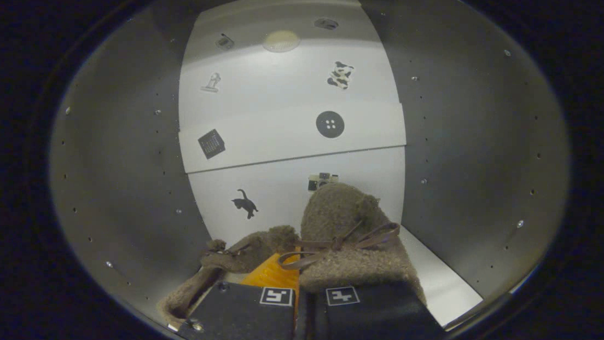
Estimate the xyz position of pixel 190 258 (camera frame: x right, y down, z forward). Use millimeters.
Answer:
(-159, 142, 179)

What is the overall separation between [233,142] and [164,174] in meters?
0.108

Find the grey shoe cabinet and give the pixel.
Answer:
[115, 151]

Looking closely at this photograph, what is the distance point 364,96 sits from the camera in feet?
0.723

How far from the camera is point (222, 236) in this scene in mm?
253

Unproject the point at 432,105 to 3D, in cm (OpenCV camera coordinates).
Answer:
(15.8, -9.0, 15.5)

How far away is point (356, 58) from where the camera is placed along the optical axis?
206 mm

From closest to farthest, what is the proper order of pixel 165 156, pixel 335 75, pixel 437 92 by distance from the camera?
pixel 437 92, pixel 165 156, pixel 335 75

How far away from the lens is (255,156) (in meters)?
0.229

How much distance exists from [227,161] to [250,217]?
3.94 inches

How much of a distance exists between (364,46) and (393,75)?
0.073 meters

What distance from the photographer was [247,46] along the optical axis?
0.194 metres

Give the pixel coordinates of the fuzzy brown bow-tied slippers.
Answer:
[344, 230]

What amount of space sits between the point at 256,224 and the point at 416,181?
0.253 metres

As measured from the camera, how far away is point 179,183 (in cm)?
19.8

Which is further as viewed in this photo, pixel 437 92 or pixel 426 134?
pixel 426 134

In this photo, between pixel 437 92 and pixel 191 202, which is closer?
pixel 437 92

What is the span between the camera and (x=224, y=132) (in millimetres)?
219

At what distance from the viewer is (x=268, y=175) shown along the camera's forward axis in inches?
9.31
